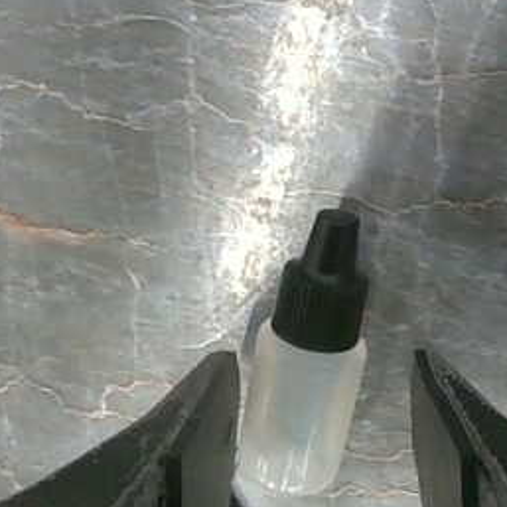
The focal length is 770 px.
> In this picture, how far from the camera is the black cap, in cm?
approximately 14 centimeters
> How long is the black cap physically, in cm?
approximately 3 centimeters
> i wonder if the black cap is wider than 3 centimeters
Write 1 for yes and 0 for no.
0
